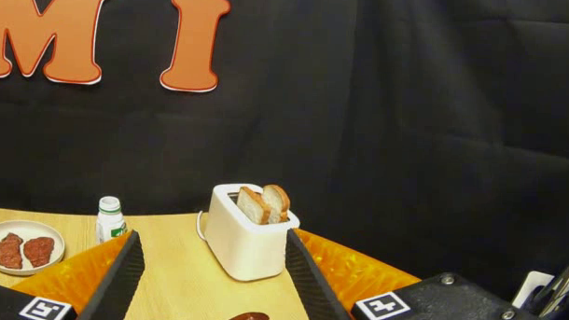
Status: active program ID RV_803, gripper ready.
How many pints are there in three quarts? Six pints
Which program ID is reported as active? RV_803
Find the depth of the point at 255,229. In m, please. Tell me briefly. Looks like 0.477 metres.
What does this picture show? A gripper's two jaws reach over a wooden table holding a white toaster with bread in it, a small white bottle and a plate of brown food, in front of a black backdrop.
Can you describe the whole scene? A light wooden table stands in front of a black fabric backdrop with large orange letters on it. On the table are a white toaster with two slices of bread, a small white and green bottle, and a plate with brown, meat-like pieces. Orange and black gripper jaws with black-and-white markers come in from the bottom of the view.
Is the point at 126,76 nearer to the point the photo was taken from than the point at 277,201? No.
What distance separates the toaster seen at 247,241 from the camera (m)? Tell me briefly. I'd say 0.474 metres.
